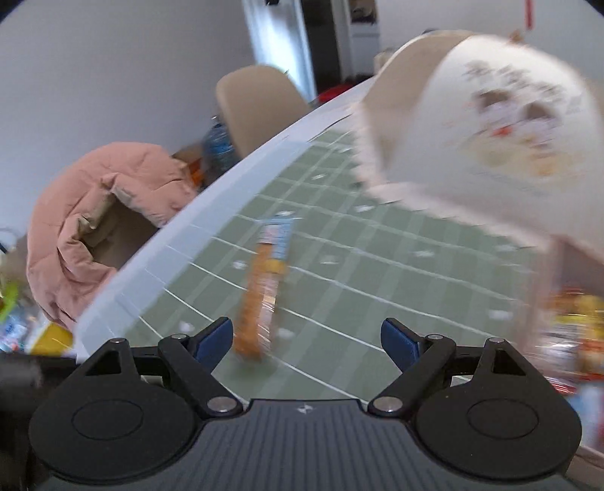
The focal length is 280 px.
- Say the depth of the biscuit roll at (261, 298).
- Approx. 10.1 inches.
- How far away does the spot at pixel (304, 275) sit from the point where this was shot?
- Approx. 12.0 inches.
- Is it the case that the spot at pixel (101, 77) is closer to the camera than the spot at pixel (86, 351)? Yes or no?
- No.
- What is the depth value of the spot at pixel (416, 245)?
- Approx. 12.1 inches.
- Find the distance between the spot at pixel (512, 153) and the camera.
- Approx. 10.8 inches.
